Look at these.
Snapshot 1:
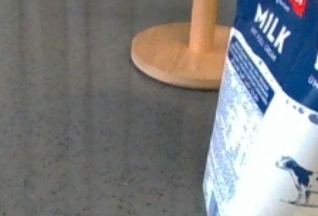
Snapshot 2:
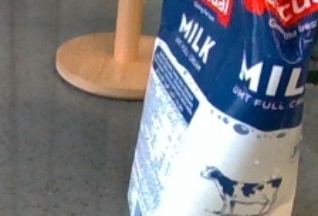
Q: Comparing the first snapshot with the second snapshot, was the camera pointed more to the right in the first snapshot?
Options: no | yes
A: no
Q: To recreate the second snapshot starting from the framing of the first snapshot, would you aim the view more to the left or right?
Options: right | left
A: right
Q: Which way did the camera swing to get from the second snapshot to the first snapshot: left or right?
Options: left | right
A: left
